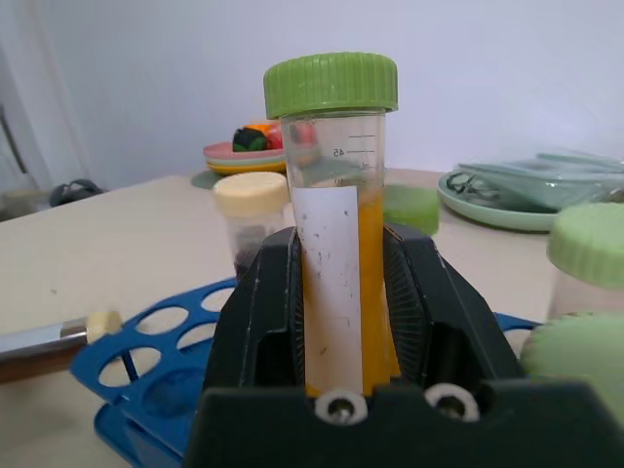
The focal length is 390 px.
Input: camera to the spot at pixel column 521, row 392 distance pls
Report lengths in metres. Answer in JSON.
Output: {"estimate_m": 0.06}
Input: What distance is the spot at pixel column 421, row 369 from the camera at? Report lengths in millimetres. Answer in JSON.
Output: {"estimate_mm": 69}
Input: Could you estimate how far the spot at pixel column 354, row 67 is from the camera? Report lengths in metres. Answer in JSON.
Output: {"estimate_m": 0.08}
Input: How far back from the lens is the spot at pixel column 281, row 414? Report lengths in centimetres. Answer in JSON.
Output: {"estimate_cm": 6}
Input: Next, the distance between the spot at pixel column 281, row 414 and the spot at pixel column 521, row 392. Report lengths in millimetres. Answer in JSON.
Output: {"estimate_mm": 35}
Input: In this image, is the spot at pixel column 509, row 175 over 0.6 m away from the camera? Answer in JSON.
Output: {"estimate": false}
